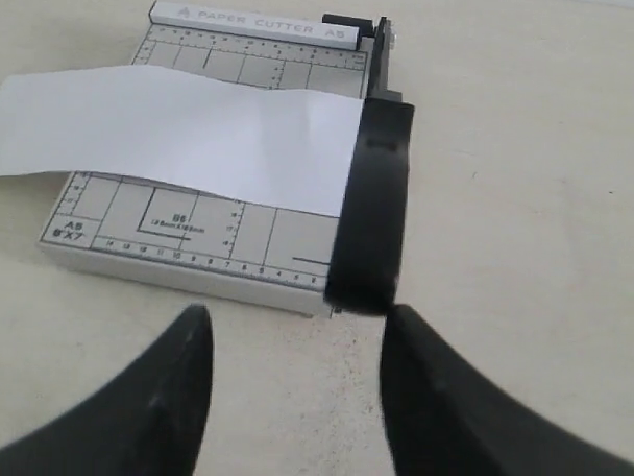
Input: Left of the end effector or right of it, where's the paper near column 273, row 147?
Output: The paper near column 273, row 147? left.
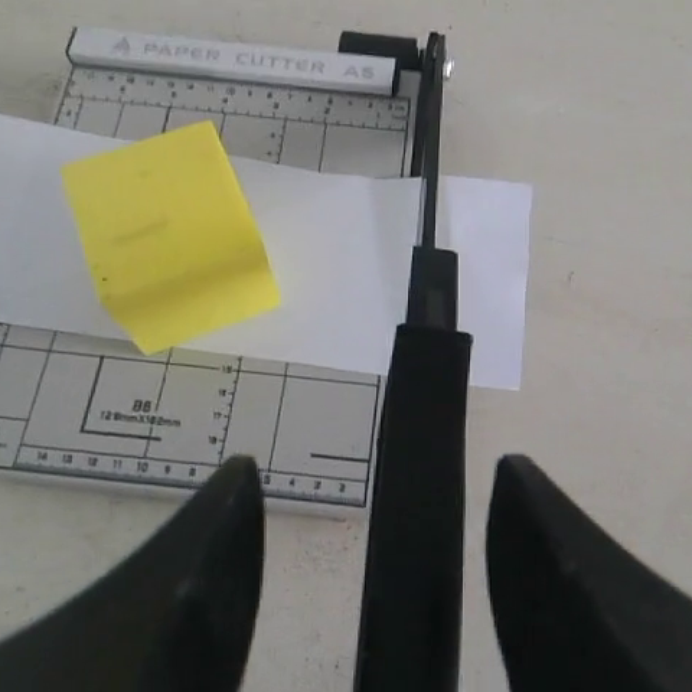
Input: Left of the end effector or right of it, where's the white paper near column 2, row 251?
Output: The white paper near column 2, row 251? left.
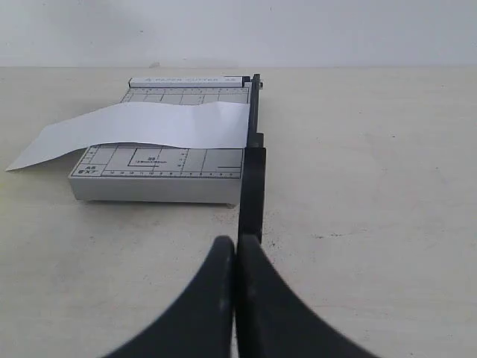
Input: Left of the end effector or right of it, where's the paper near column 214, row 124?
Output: The paper near column 214, row 124? left.
